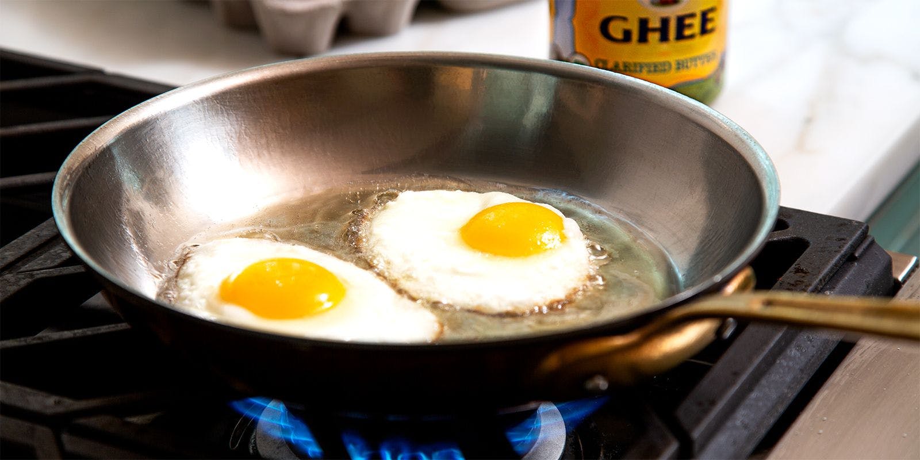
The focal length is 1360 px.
| max-extent winner the fried egg at (295, 292) vs the egg yolk at (283, 288) | The fried egg. |
| depth of the egg yolk at (283, 288) | 46.0 centimetres. |
| the pan interior at (413, 138) measured length | 28.1 centimetres. |
| camera-nearest of the fried egg at (295, 292) and the pan interior at (413, 138) | The fried egg. |
